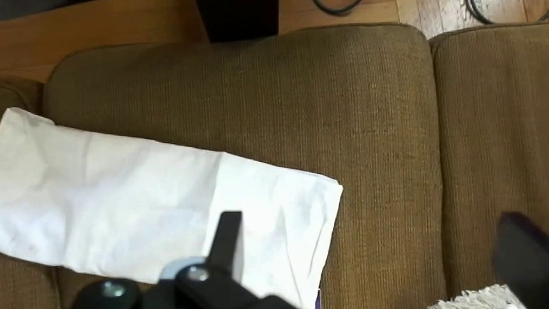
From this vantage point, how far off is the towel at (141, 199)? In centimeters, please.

59.7 centimetres

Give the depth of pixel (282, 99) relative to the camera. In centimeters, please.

62.3 centimetres

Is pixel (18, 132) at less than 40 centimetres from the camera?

No

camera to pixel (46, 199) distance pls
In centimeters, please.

61.0 centimetres

